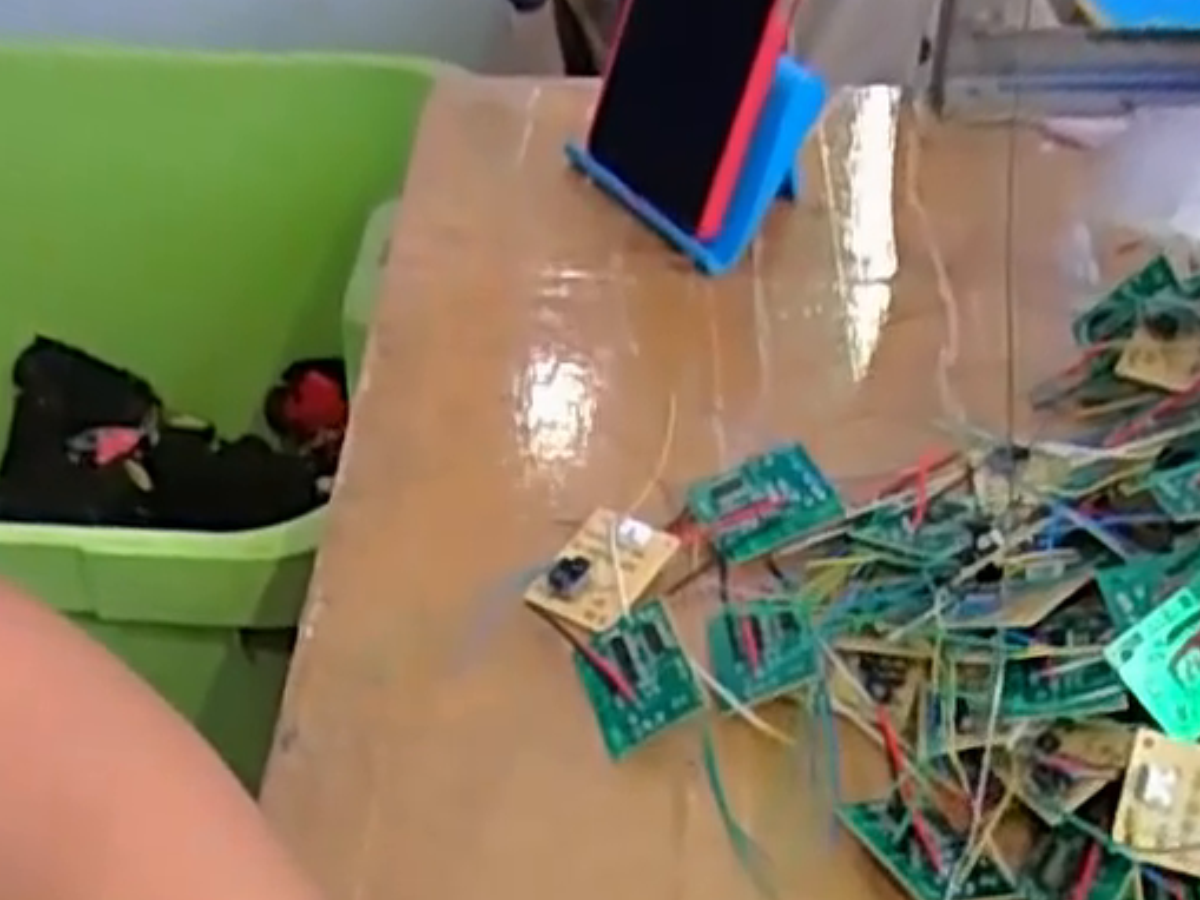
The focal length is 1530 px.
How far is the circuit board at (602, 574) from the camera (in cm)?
44.2
